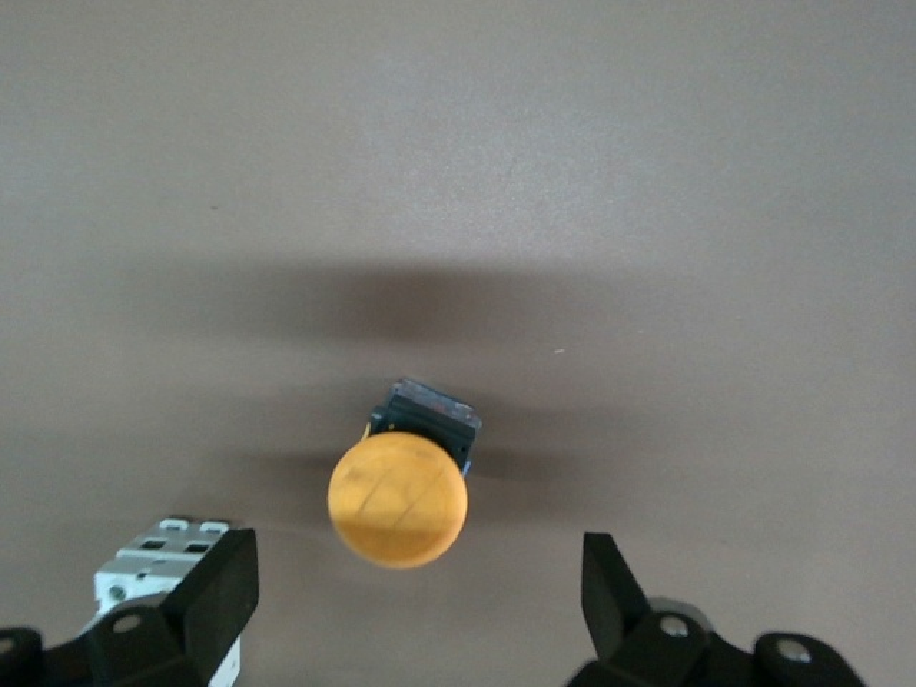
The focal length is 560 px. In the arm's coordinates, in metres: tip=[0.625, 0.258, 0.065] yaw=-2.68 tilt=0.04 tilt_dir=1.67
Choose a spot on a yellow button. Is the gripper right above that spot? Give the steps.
Yellow button: at (398, 498)
Going straight down, the gripper lands at: (425, 547)
Error right in the picture ≈ -0.006 m
Error up in the picture ≈ 0.019 m
Picture right, in the arm's axes = (cos(yaw), sin(yaw)) = (cos(-2.68), sin(-2.68)) = (-0.895, -0.445)
Picture up, in the arm's axes = (-sin(yaw), cos(yaw)) = (0.445, -0.895)
Move = error right · picture right + error up · picture up = -0.006 · (-0.895, -0.445) + 0.019 · (0.445, -0.895) = (0.014, -0.014) m
New position = tip + move = (0.625, 0.258) + (0.014, -0.014) = (0.639, 0.244) m
Length of the move = √(0.014² + (-0.014)²) = 0.01980 m
Lined up (within 0.02 m)? 0.01980 < 0.02, so yes
